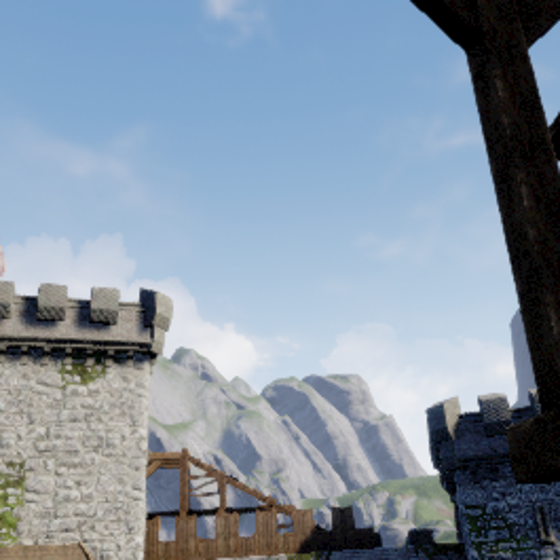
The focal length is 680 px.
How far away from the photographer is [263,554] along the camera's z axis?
113ft

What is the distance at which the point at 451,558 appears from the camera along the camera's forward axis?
111ft

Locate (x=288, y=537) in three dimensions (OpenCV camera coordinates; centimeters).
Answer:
(48, 1317, 3468)

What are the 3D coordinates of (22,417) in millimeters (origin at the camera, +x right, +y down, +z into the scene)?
(-12038, 6442, 32263)

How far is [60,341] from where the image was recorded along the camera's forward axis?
3377cm

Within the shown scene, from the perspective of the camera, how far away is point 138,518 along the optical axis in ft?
105

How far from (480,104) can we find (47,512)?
102ft

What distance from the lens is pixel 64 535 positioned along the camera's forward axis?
30787 mm

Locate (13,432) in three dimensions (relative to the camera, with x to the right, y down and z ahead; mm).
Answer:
(-12281, 7048, 31887)

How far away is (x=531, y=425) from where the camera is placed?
3897 mm

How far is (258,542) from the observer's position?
1359 inches

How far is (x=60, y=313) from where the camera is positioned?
33.9m

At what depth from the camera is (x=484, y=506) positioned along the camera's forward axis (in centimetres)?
3308
